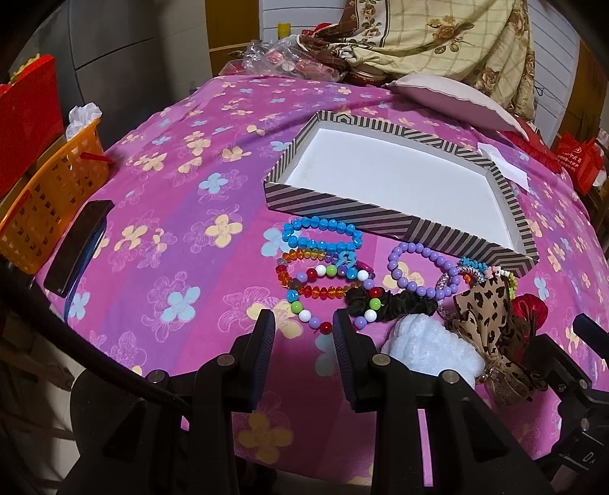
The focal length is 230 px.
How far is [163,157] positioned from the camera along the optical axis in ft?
1.00

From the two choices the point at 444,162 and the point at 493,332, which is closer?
the point at 493,332

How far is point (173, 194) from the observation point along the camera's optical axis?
10.51 inches

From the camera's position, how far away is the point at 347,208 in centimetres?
21.3

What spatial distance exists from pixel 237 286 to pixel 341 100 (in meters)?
0.54

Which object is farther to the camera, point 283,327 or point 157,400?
point 283,327

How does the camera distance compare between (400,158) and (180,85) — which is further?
(180,85)

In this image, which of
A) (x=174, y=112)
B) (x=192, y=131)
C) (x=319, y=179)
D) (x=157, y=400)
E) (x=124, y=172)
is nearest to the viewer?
(x=157, y=400)

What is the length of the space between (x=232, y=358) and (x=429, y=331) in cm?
12.8

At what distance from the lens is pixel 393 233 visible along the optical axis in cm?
22.0

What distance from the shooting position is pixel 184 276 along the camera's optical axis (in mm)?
200

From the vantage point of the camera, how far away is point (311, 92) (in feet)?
1.73

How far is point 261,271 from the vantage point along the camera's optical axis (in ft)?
0.68

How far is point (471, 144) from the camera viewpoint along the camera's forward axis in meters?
0.41

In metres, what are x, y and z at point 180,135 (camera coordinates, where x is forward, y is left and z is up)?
(0.383, 0.254, 0.246)

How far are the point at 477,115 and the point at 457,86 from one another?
0.306 ft

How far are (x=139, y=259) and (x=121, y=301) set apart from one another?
5.3cm

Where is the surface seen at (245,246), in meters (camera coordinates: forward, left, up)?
(0.221, 0.057, 0.009)

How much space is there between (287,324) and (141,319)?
0.14m

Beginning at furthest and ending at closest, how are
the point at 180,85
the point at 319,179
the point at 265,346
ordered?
the point at 180,85 > the point at 319,179 > the point at 265,346

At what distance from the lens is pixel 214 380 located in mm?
65

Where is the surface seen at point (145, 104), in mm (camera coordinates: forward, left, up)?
(846, 865, 818)

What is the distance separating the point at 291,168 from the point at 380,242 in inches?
5.75
